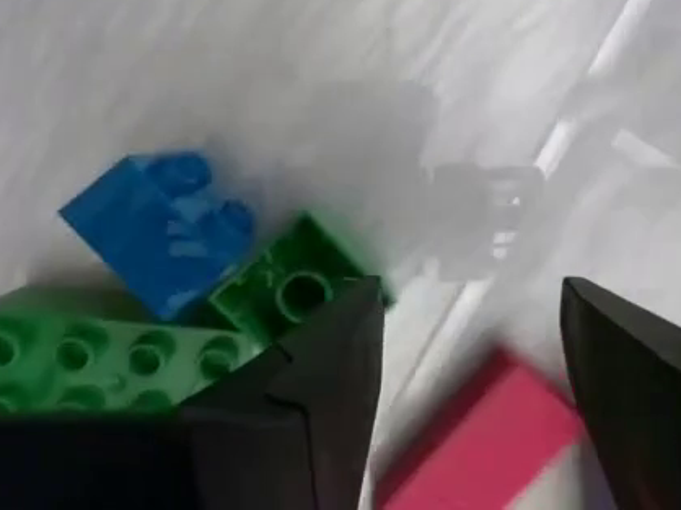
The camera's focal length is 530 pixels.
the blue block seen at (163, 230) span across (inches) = 1.3
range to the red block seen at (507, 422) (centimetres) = 14.7
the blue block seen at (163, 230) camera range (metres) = 0.118
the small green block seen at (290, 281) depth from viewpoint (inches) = 5.1
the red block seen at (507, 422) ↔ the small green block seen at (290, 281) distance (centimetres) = 7.3
